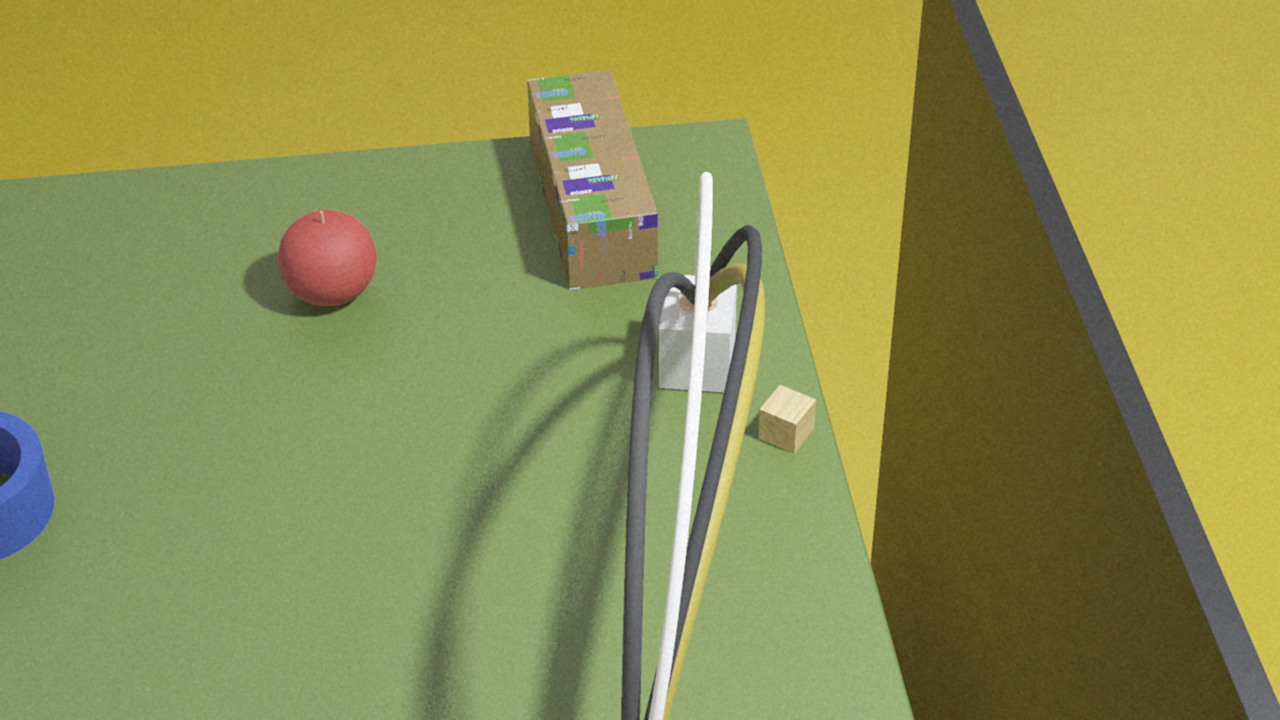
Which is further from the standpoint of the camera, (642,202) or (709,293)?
(642,202)

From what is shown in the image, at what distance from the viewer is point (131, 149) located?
3.024 metres

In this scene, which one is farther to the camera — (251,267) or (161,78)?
(161,78)

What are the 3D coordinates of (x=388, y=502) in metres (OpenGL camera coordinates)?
(-0.174, -0.098, -1.553)

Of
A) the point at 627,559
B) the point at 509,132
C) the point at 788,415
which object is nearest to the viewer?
the point at 627,559

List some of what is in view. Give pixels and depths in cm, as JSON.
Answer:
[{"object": "box", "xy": [592, 180], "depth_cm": 171.3}]

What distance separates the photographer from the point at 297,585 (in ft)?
4.912

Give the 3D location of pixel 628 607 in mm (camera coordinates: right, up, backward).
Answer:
(-6, -135, -1226)

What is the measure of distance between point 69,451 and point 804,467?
1.704 feet

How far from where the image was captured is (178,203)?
5.902 ft

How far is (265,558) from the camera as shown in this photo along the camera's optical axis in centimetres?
151.5

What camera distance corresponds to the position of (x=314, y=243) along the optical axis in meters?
1.660

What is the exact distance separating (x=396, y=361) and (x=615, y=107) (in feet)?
0.934

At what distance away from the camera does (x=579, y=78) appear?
181.1cm

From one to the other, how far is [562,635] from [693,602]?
0.665 ft

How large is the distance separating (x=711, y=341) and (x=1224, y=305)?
1.357 meters

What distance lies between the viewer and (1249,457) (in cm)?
258.1

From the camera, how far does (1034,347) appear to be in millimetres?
1594
